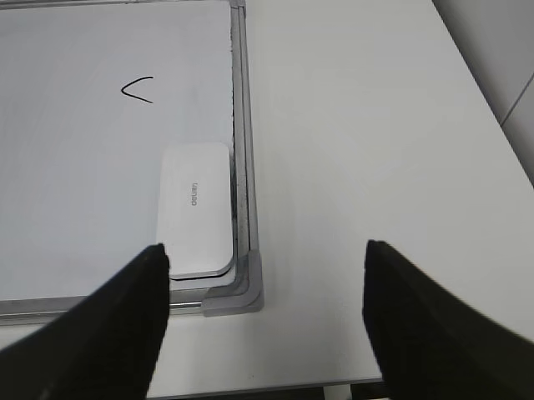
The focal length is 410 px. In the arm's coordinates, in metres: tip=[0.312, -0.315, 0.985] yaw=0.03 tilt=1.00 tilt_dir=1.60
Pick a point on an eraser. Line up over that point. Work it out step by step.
Eraser: at (196, 208)
Where the gripper would land: (260, 378)
Gap right in the picture ≈ -0.054 m
Gap up in the picture ≈ 0.129 m
Picture right, in the arm's axes = (cos(yaw), sin(yaw)) = (cos(0.03), sin(0.03)) = (1.000, 0.030)
Picture up, in the arm's axes = (-sin(yaw), cos(yaw)) = (-0.030, 1.000)
Move = gap right × picture right + gap up × picture up = -0.054 × (1.000, 0.030) + 0.129 × (-0.030, 1.000) = (-0.058, 0.127) m
Target = tip + move = (0.312, -0.315) + (-0.058, 0.127) = (0.254, -0.188) m
Distance to move = √((-0.058)² + 0.127²) = 0.140 m
Already lined up (within 0.02 m)? 0.140 ≥ 0.02, so no
